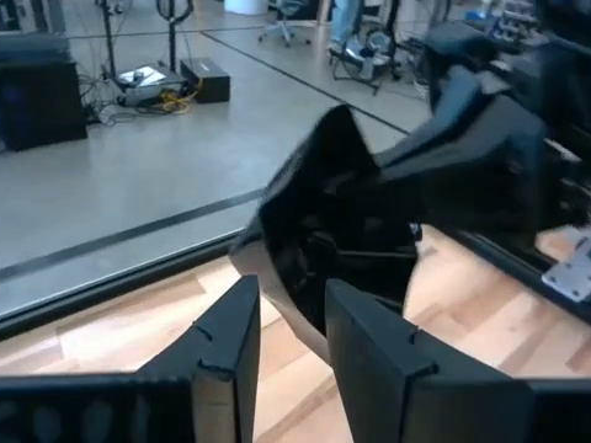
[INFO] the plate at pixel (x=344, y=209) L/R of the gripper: right
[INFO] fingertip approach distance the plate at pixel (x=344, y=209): 2.9 in
